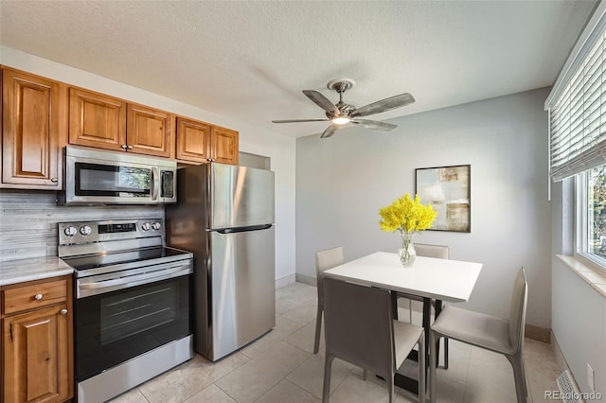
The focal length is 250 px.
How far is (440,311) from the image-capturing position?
2043 mm

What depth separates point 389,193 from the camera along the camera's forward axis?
340 centimetres

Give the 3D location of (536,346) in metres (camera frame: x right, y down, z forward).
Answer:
(2.19, 1.37, 2.38)

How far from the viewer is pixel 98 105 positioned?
2.00 meters

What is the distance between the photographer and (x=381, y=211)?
84.0 inches

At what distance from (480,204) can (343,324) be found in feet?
7.34

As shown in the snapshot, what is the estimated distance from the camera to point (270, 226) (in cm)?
271

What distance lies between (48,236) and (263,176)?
1791 millimetres

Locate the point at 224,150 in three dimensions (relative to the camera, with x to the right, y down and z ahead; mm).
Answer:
(-902, -585, 2924)

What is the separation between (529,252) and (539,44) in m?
1.87

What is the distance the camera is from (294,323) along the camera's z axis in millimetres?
2904

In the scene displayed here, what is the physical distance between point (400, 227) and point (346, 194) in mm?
1756

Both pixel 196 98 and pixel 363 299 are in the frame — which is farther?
pixel 196 98

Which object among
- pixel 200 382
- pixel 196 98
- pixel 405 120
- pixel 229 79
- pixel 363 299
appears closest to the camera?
pixel 363 299

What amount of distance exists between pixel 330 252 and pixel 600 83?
2.09 meters

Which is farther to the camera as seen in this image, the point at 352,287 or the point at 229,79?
the point at 229,79

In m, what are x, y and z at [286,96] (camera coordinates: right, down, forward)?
(-0.18, -1.12, 2.68)

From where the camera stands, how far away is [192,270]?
226 centimetres

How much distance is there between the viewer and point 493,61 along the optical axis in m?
2.03

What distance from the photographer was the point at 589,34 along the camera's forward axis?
1384 millimetres

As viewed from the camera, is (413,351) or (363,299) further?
(413,351)

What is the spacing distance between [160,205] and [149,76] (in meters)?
1.22

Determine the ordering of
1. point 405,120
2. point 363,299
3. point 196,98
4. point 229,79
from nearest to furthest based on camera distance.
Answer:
1. point 363,299
2. point 229,79
3. point 196,98
4. point 405,120
